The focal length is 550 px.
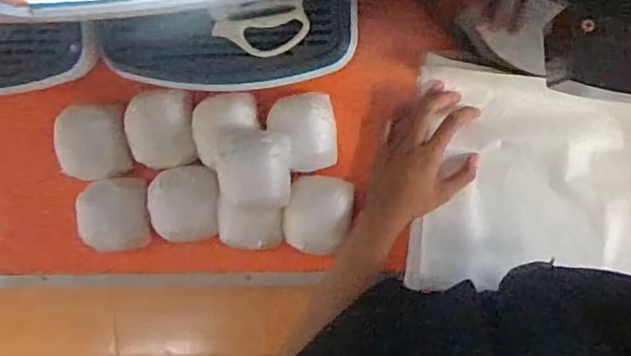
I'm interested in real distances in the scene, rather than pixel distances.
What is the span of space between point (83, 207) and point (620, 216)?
23.37 inches

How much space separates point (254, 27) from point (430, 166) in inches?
9.17

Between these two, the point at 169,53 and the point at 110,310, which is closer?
the point at 169,53

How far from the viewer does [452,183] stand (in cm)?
60.5

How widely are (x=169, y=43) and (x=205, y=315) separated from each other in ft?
3.499

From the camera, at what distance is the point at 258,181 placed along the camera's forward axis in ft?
1.874

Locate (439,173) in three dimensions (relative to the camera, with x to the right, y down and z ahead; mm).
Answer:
(137, -5, 598)

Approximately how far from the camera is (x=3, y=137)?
0.795 m

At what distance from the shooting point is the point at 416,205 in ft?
1.948

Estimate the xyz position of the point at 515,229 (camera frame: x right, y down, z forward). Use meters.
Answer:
(0.228, 0.059, 0.607)

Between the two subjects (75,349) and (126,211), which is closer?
(126,211)

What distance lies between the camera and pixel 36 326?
170.1 cm

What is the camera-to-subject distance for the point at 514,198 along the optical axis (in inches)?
23.90

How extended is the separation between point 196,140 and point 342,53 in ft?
0.624

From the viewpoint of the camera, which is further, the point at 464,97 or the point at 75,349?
the point at 75,349

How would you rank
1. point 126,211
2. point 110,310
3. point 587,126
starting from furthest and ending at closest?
point 110,310 > point 126,211 > point 587,126

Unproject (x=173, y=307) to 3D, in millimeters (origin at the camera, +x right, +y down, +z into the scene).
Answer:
(-374, 345, 1551)

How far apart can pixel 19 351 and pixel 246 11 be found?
1591 mm

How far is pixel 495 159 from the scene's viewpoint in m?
0.609

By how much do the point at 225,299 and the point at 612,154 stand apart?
3.618 ft

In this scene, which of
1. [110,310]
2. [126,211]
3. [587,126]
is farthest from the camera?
[110,310]

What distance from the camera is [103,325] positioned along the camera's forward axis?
1.625 meters

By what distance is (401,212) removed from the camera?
59.5cm
